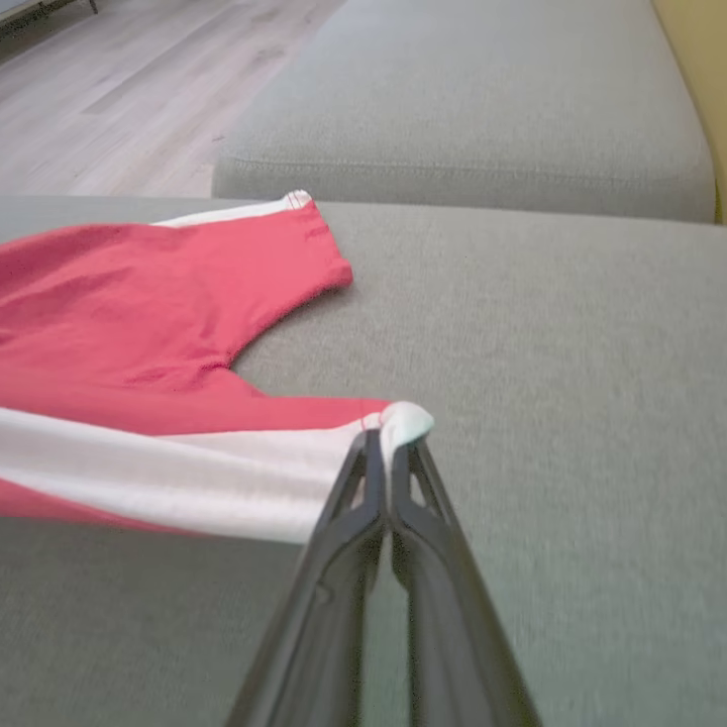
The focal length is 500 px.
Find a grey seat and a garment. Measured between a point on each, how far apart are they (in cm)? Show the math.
Grey seat: at (508, 104), depth ≈ 52.4 cm
Garment: at (5, 385), depth ≈ 19.1 cm
Difference in the image plane ≈ 41.9 cm
Depth difference = 52.4 - 19.1 = 33.3 cm
Total distance = √(difference in the image plane² + depth difference²) = √(41.9² + 33.3²) = 53.5 cm
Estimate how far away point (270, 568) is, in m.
0.207
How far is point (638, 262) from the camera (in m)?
0.330
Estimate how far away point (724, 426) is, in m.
0.241
